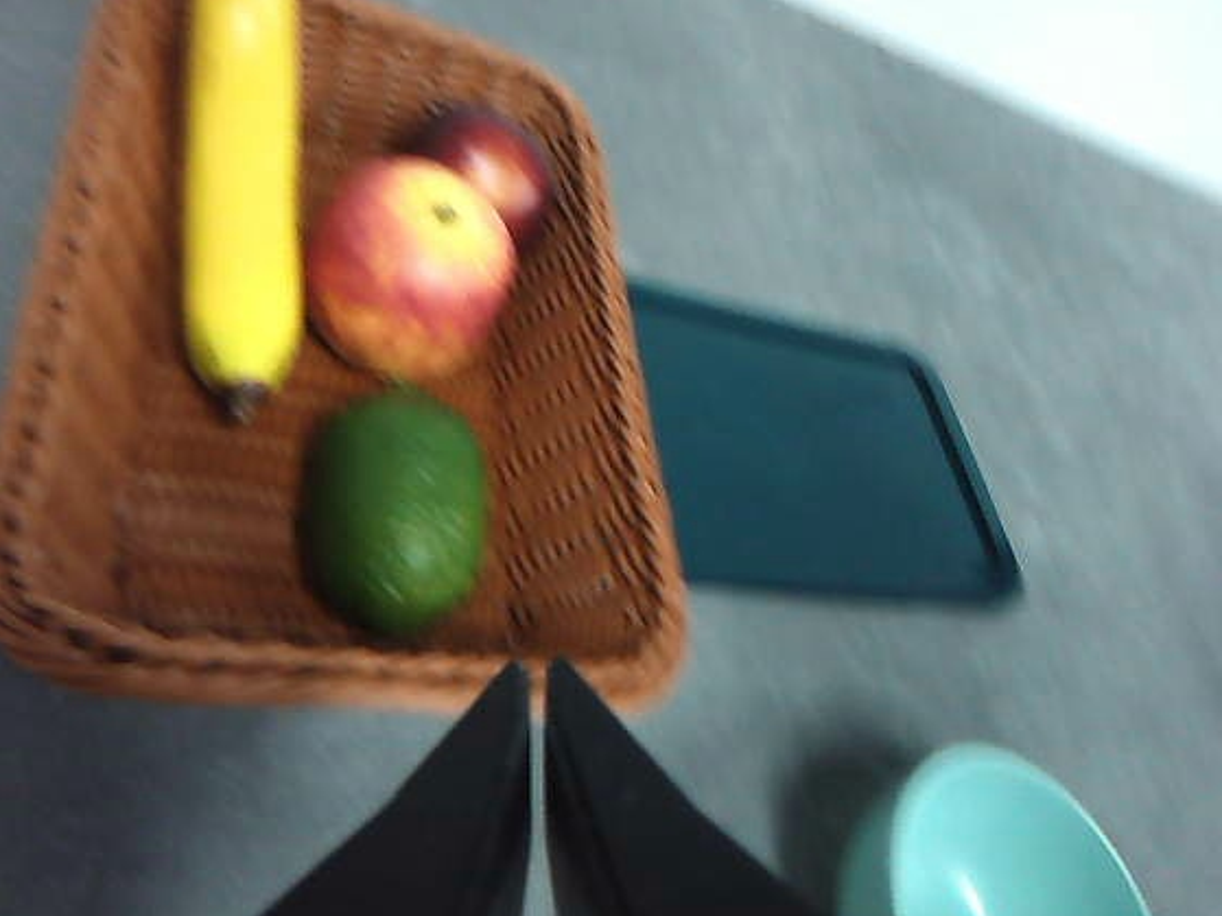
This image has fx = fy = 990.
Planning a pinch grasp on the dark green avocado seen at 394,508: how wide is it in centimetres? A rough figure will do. 6 centimetres
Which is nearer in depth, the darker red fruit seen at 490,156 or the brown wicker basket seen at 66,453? The brown wicker basket
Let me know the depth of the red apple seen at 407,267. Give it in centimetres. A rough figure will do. 32 centimetres
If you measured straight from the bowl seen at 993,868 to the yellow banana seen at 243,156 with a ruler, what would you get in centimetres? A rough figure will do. 37 centimetres
